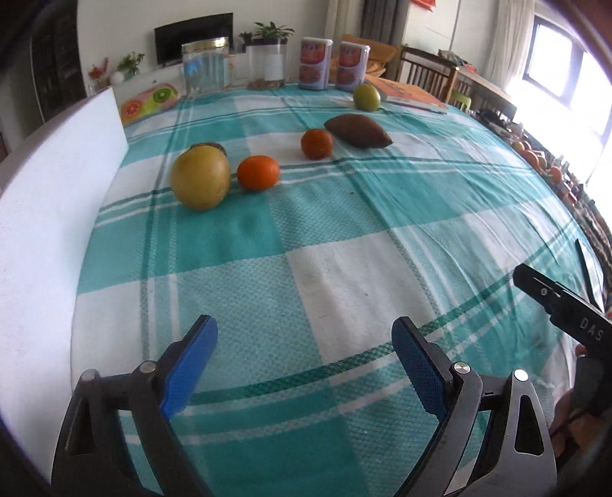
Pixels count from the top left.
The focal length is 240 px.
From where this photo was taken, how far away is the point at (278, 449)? About 0.084 m.
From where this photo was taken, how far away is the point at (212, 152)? About 0.152 m.
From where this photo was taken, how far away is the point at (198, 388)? About 0.099 m.
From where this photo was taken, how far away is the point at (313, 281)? About 0.143 m.
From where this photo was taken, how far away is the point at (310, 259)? About 0.152 m.
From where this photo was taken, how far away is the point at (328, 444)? About 0.087 m.
